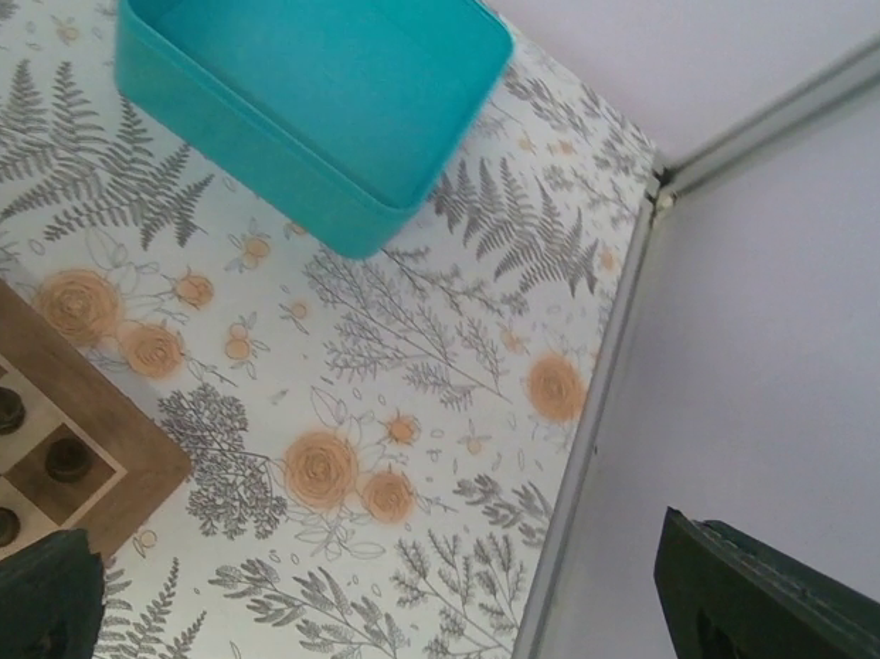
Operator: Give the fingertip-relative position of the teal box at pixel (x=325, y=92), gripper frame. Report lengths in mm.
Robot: 46mm to the left, 51mm up, 348mm forward
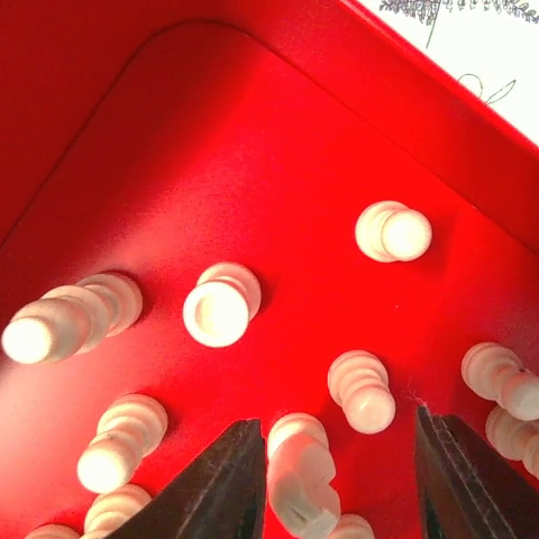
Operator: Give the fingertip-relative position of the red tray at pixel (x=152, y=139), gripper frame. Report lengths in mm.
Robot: 50mm to the left, 50mm up, 49mm forward
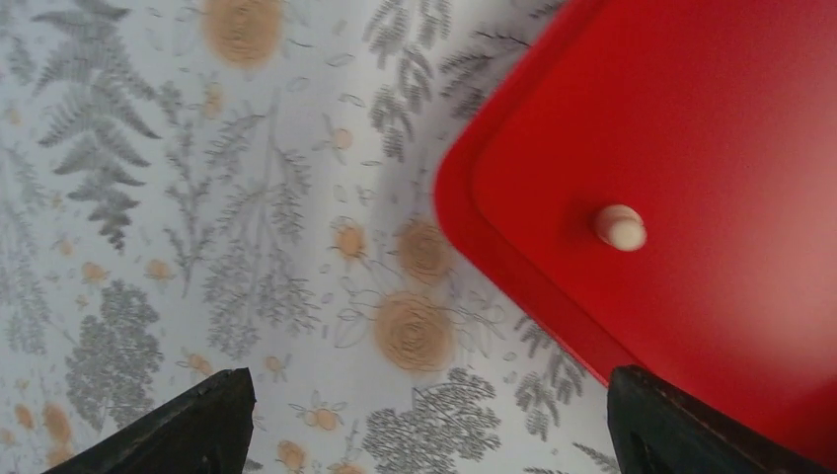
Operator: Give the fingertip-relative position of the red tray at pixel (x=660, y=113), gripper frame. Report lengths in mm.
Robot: 83mm to the right, 47mm up, 86mm forward
